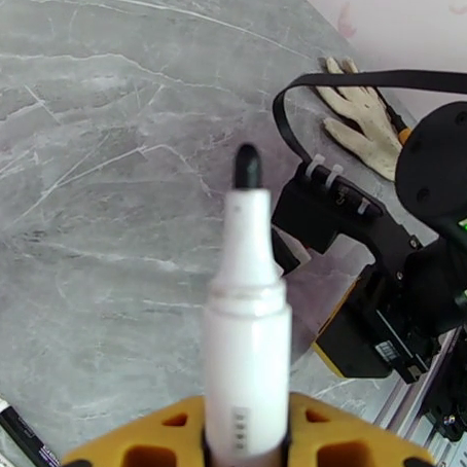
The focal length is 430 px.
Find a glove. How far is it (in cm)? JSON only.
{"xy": [360, 104], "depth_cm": 50.2}
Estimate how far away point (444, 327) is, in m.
0.233
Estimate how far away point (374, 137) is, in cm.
48.3
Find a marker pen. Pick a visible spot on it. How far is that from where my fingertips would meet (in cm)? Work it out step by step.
Where the fingertips would meet: at (260, 410), depth: about 9.0 cm
Marker pen: at (246, 332), depth: about 6.4 cm
Forward = object depth - fingertip depth = 6.4 - 9.0 = -2.6 cm
Right of the fingertips: about -0.3 cm
Down from the fingertips: about -2.8 cm
Straight-line distance = sqrt(forward^2 + right^2 + down^2) = sqrt((-2.6)^2 + (-0.3)^2 + (-2.8)^2) = 3.8 cm
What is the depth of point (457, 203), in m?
0.155
